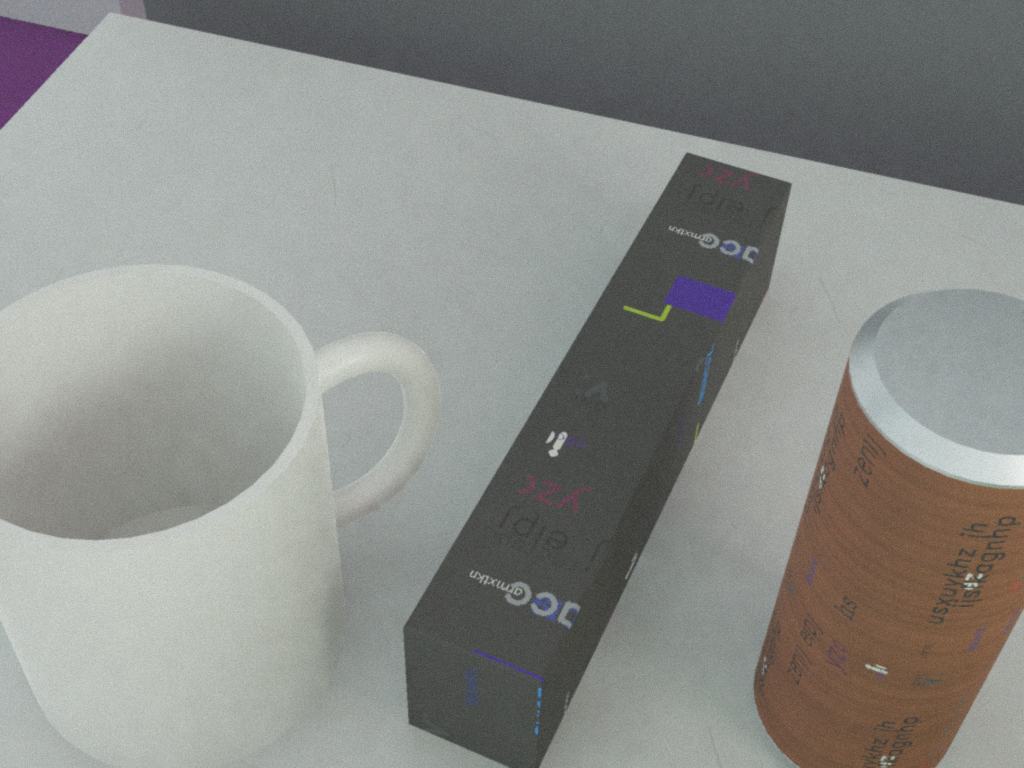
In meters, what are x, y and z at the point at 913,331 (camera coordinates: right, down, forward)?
(0.081, -0.011, 0.281)

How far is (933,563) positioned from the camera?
28.1 cm

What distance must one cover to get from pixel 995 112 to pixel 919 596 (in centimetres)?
31.2

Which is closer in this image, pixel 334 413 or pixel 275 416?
pixel 275 416

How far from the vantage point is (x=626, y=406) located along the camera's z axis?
1.248 feet

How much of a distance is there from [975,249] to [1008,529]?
252mm

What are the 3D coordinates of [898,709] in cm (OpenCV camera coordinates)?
(8.9, 7.5, 32.2)

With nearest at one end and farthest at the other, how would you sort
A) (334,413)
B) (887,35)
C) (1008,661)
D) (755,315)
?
(1008,661) → (334,413) → (755,315) → (887,35)

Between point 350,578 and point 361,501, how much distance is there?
2.8 centimetres

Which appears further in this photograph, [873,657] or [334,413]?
[334,413]

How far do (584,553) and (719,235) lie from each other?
0.422ft

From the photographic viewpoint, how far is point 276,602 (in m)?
0.33

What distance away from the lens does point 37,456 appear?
36.1cm

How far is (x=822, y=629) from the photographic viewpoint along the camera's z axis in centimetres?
31.7

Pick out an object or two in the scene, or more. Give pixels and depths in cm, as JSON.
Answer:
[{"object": "mug", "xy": [163, 448], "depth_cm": 38.9}]

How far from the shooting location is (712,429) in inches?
17.29

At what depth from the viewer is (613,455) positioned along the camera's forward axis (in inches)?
14.52

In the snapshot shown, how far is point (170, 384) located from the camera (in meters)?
0.37
